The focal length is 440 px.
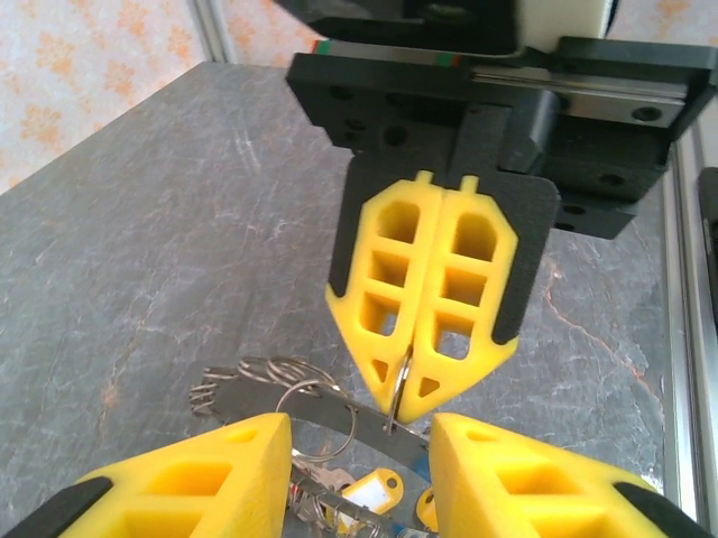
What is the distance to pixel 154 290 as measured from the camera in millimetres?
394

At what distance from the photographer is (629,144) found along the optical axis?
11.7 centimetres

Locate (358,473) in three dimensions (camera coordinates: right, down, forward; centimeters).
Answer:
(0.3, 12.5, 26.9)

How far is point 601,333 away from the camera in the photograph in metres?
0.318

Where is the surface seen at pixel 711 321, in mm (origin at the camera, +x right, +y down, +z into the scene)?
(260, 37, 317)

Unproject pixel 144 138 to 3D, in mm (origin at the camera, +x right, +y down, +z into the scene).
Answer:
(-285, -180, 597)

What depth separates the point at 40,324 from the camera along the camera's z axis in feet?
1.244

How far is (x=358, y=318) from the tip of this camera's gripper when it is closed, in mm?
31

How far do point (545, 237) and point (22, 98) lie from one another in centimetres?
67.3

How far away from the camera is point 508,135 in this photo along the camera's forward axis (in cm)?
10.1

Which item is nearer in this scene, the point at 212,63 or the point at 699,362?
the point at 699,362

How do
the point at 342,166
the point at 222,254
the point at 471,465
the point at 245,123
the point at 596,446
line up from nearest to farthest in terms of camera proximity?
1. the point at 471,465
2. the point at 596,446
3. the point at 222,254
4. the point at 342,166
5. the point at 245,123

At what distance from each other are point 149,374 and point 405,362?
282mm

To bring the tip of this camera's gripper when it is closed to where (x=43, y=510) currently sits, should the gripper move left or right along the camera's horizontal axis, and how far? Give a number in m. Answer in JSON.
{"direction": "left", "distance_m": 0.043}

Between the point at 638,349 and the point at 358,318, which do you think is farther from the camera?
the point at 638,349

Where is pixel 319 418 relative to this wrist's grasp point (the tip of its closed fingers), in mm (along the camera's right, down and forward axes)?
(-12, 11, 40)

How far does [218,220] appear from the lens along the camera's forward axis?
455 millimetres

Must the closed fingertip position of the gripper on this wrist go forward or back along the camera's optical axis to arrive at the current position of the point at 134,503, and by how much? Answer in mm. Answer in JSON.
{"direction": "back", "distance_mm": 34}

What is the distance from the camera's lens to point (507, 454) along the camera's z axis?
0.236ft

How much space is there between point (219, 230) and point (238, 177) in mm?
91

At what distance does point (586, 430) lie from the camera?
0.272 metres

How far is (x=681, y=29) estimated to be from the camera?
527mm

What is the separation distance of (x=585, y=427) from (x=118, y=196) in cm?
50.9

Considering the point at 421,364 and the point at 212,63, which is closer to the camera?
the point at 421,364

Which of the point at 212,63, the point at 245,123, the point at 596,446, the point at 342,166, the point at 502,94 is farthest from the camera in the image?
the point at 212,63

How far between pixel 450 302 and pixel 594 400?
23.4cm

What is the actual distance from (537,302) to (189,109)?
0.556 m
